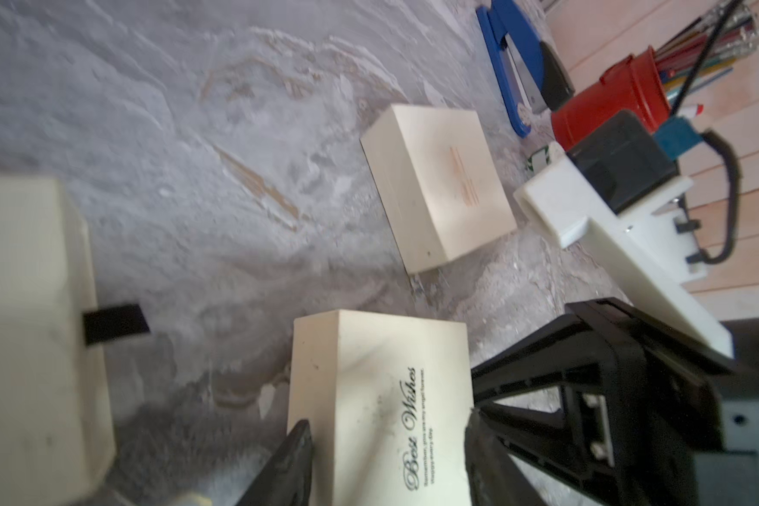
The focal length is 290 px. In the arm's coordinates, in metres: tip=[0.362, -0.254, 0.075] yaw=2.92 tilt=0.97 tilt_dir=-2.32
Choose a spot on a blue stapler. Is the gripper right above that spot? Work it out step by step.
Blue stapler: pixel (527, 65)
Spot straight below the gripper: (379, 425)
Offset right in the picture ≈ 0.198 m
Offset up in the picture ≈ 0.310 m
Picture right, in the arm's axes = (cos(yaw), sin(yaw)) = (cos(2.92), sin(2.92)) = (-0.976, 0.220)
Picture up, in the arm's axes = (-sin(yaw), cos(yaw)) = (-0.220, -0.976)
Move = offset right * picture right + offset up * picture up = 0.198 * (-0.976, 0.220) + 0.310 * (-0.220, -0.976) = (-0.261, -0.259) m
Target = tip + move = (0.362, -0.254) + (-0.261, -0.259) = (0.101, -0.513) m
Distance to move = sqrt((-0.261)^2 + (-0.259)^2) = 0.368 m
Lined up (within 0.02 m)? 0.368 >= 0.02, so no
